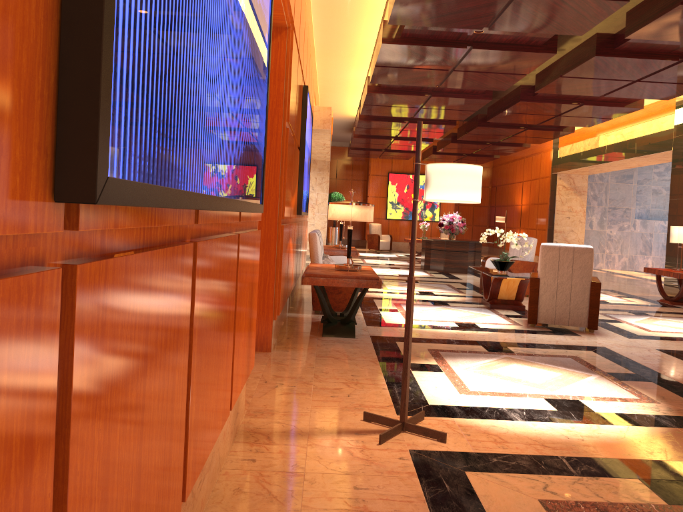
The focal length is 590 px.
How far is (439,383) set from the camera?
4.16 metres

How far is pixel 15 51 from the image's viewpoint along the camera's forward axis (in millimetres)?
679

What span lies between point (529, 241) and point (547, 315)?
3.16 metres

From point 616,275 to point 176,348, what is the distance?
15571 millimetres

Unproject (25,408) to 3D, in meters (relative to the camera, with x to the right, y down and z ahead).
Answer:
(-0.40, 0.22, 0.74)

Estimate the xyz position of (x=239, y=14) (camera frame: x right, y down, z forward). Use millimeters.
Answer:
(-324, -690, 1869)

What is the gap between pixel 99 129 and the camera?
30.9 inches

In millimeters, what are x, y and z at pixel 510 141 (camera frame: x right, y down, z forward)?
(4315, -2316, 15084)

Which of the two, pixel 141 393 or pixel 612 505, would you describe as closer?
pixel 141 393

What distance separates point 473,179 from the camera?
3034 millimetres

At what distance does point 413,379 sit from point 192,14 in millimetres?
3410

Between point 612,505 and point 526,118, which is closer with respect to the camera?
point 612,505

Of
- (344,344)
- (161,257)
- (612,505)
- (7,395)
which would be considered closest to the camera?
(7,395)

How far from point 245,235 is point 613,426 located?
242 centimetres

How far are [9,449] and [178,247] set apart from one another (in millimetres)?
788

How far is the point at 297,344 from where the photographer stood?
5.17 metres

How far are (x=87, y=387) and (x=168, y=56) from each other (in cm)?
61

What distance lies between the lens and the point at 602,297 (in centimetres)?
1010

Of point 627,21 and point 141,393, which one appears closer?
point 141,393

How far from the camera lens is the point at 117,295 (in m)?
1.05

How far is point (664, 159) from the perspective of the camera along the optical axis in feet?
41.5

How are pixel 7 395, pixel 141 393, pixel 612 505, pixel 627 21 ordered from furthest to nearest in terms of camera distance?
1. pixel 627 21
2. pixel 612 505
3. pixel 141 393
4. pixel 7 395

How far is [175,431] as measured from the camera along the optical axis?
60.4 inches
